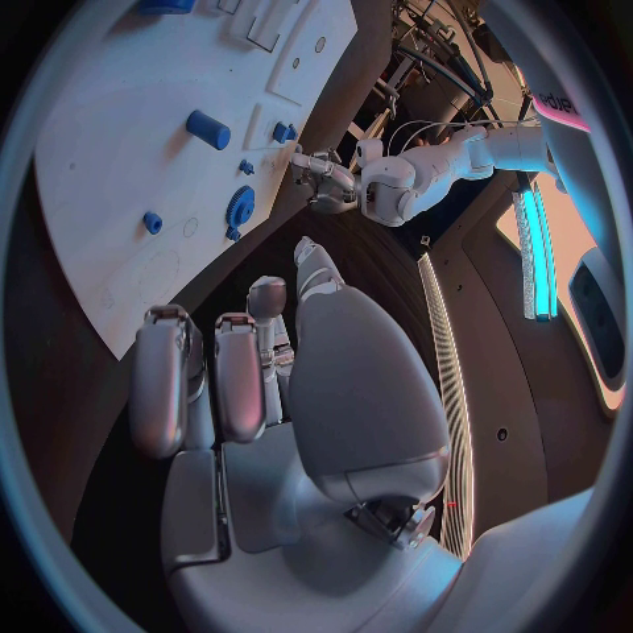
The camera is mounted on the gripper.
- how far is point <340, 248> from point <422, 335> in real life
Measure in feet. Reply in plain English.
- Somewhere around 4.2 feet.
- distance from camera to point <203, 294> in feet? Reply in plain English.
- 1.1 feet.
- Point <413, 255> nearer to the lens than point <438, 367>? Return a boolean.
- False
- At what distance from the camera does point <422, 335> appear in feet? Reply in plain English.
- About 5.9 feet from the camera.
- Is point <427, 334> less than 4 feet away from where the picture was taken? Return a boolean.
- False
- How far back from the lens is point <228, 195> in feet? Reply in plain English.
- Maybe 0.7 feet.
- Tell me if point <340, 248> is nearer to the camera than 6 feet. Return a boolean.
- True
